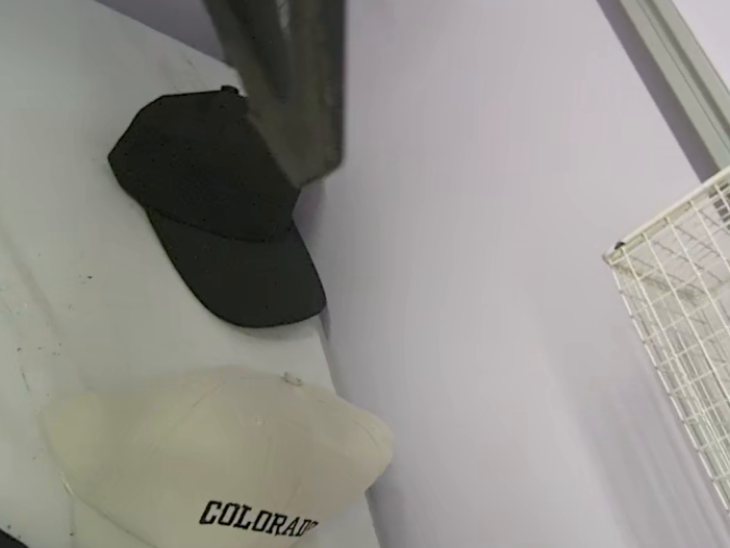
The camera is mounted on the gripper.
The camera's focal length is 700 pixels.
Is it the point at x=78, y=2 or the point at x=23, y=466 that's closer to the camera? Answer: The point at x=23, y=466
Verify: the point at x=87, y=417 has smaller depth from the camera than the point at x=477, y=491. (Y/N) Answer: Y
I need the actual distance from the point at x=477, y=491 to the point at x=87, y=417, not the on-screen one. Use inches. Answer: Approx. 11.9 inches
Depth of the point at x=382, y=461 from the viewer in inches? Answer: Approx. 20.1 inches
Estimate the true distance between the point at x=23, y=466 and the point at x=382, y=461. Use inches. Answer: Approx. 9.0 inches
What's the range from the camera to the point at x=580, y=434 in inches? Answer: Approx. 20.4 inches
